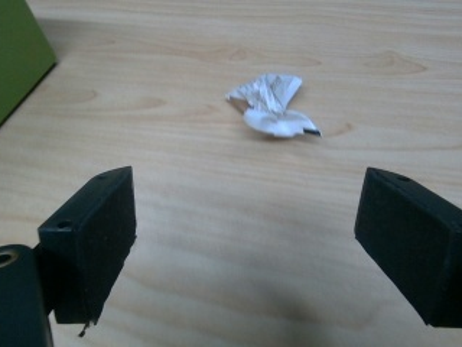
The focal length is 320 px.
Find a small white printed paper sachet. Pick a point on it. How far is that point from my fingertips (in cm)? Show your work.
Where the fingertips would meet: at (239, 191), depth: about 11.2 cm
Small white printed paper sachet: at (260, 97), depth: about 16.8 cm
Ahead = object depth - fingertip depth = 16.8 - 11.2 = 5.6 cm
Right of the fingertips: about 1.6 cm
Down from the fingertips: about -4.7 cm
Straight-line distance = sqrt(ahead^2 + right^2 + down^2) = sqrt(5.6^2 + 1.6^2 + (-4.7)^2) = 7.5 cm
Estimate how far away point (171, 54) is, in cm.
23.8
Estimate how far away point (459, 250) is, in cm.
6.4
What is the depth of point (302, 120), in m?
0.162
